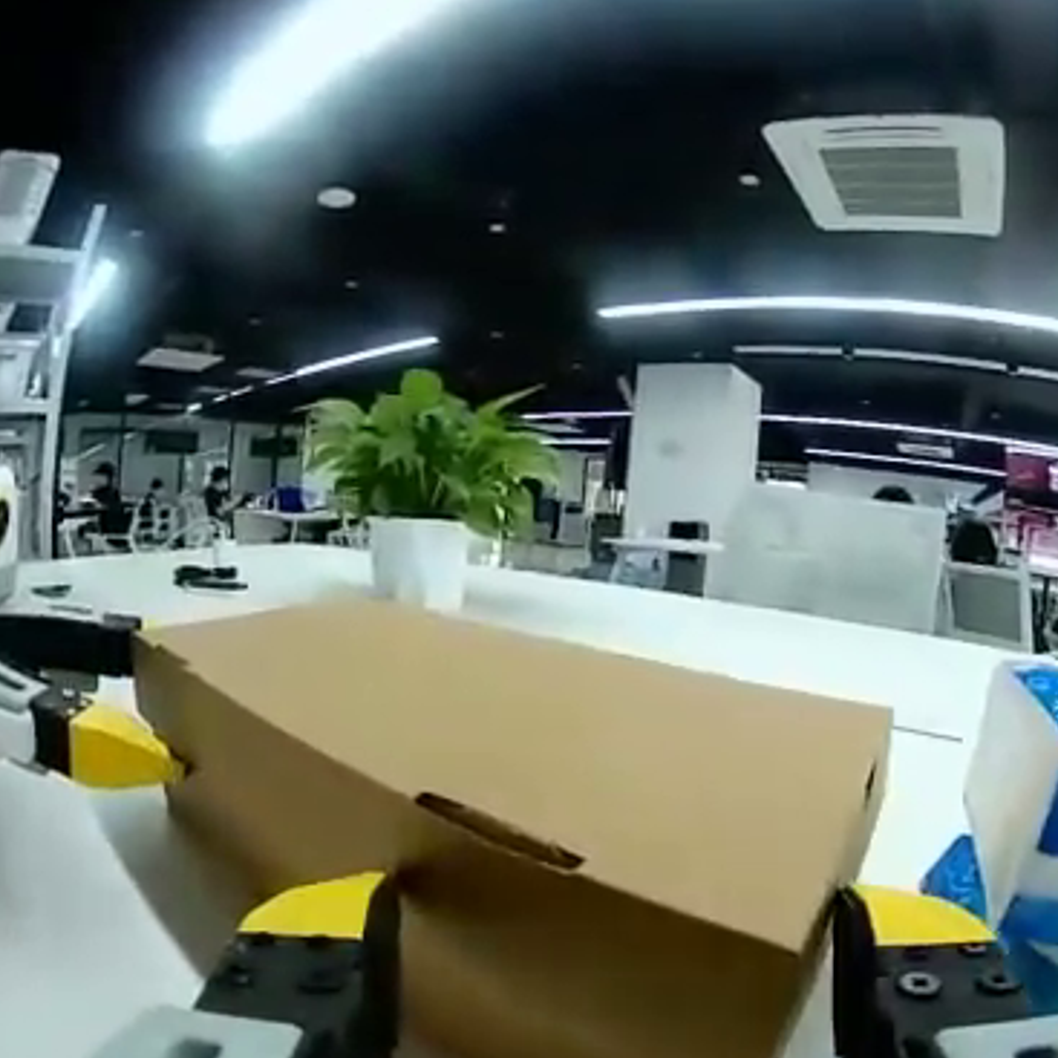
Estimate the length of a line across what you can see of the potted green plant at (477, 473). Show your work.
Actual size ≈ 28.7 cm
Opposite edges: (359, 515), (549, 448)
Apparent size = √((549 - 359)² + (515 - 448)²) = 201 px
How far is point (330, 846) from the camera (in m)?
0.137
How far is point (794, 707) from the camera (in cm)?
19.2
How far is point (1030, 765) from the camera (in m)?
0.113
